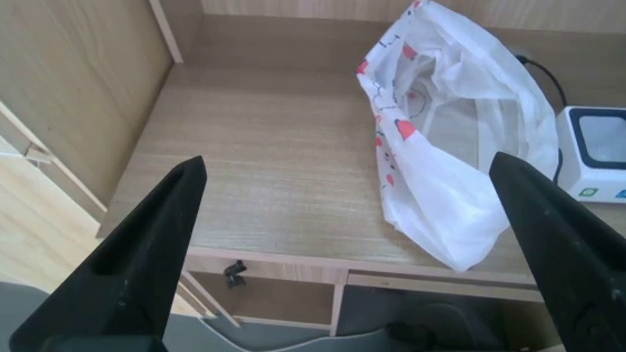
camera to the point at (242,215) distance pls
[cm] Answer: ~47.0 cm
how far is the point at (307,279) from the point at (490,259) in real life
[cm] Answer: ~25.8 cm
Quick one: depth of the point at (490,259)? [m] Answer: ~0.439 m
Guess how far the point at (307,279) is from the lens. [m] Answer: ~0.560 m
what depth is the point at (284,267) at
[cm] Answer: ~52.3 cm
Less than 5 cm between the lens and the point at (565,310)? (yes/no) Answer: no
